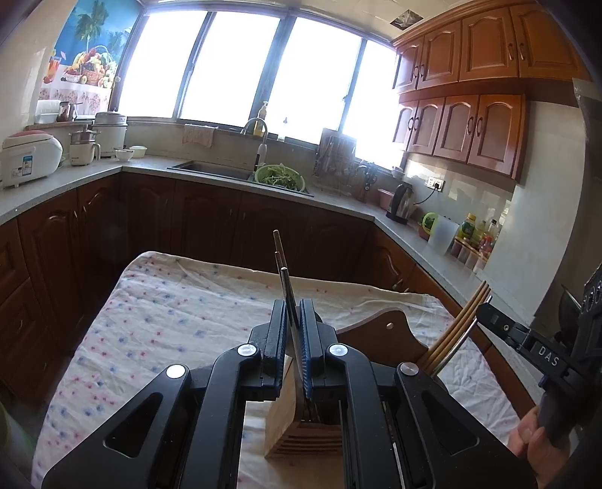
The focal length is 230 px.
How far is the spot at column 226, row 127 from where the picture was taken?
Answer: About 1555 mm from the camera.
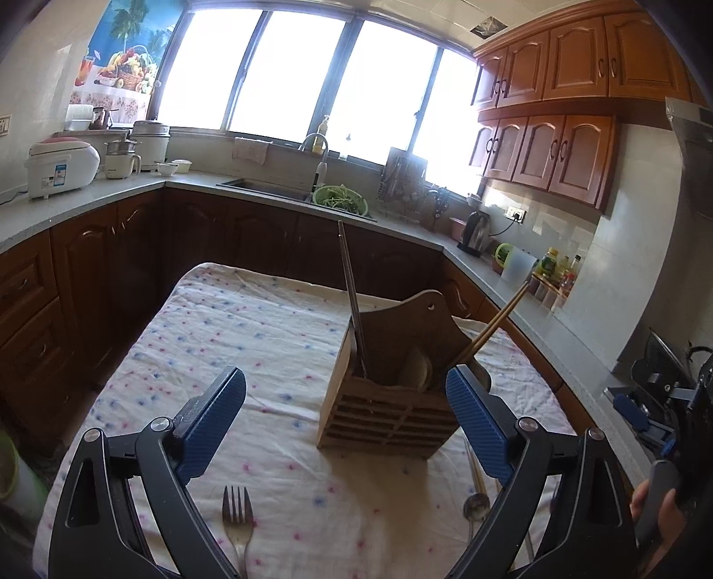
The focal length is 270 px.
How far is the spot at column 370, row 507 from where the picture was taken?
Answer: About 214 mm from the camera.
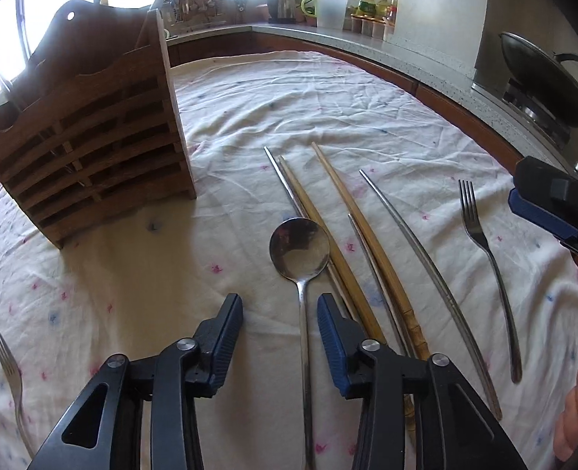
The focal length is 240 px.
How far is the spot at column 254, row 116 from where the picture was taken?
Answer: About 253 mm from the camera.
